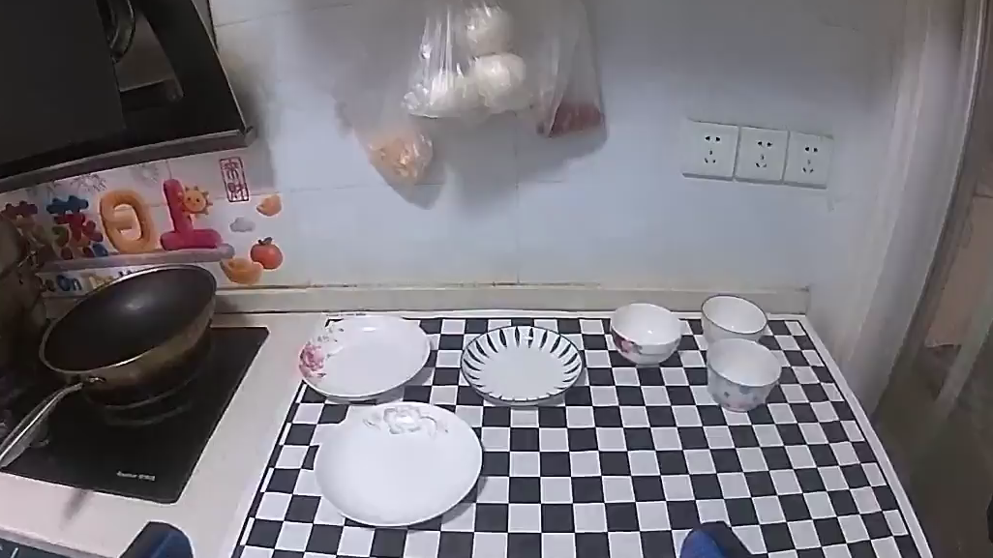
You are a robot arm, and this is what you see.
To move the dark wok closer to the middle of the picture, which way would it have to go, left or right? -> right
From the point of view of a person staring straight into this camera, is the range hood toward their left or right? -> right
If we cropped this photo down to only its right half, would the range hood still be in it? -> no
